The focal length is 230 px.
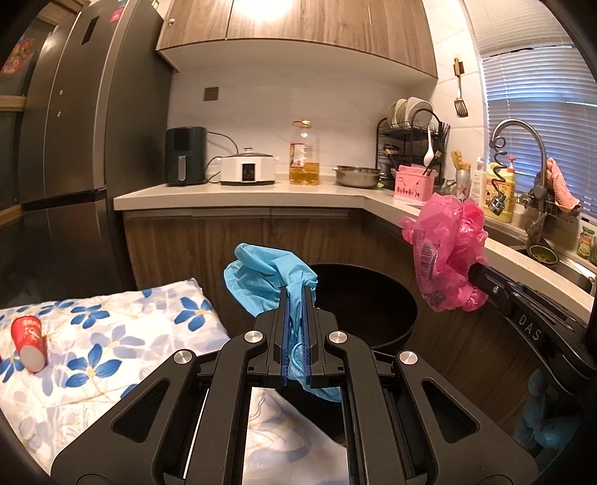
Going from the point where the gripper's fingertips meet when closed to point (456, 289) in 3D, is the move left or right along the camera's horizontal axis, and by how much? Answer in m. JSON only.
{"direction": "right", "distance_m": 0.116}

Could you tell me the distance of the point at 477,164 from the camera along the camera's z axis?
695mm

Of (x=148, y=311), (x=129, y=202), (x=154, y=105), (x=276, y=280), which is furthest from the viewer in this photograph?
(x=154, y=105)

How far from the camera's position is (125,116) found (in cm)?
64.0

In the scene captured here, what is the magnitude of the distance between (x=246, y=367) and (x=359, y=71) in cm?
149.2

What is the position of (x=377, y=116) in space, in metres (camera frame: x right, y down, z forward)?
(0.528, -0.788, 1.260)

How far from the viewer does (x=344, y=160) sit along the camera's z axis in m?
1.325

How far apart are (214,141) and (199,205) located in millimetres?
624

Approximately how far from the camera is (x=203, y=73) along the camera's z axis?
3.374 ft

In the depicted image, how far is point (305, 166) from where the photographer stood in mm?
1085

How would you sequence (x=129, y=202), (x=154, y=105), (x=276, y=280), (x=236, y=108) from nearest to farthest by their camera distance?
(x=276, y=280) < (x=129, y=202) < (x=154, y=105) < (x=236, y=108)

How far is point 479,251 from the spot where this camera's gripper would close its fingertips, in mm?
148

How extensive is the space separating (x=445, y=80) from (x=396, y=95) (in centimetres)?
42.5

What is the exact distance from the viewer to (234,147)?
1.193 meters

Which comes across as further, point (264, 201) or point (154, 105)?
point (154, 105)

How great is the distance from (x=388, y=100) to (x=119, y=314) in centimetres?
169.2

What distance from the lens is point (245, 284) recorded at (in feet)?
0.493

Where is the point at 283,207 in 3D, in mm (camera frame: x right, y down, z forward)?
(-44, -106, 803)

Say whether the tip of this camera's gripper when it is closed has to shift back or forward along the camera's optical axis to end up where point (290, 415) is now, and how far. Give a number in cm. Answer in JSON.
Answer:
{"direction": "forward", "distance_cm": 7.4}

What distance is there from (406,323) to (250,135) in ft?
4.020

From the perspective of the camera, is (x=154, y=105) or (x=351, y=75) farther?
(x=351, y=75)

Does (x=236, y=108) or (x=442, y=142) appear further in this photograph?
(x=236, y=108)

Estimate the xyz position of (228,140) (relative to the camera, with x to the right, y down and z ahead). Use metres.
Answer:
(-0.386, -0.554, 1.176)

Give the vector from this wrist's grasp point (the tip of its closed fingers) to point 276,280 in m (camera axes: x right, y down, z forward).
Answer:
(-0.012, -0.008, 0.011)

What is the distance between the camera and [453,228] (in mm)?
133

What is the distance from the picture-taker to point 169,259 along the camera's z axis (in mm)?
795

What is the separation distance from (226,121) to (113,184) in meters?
0.747
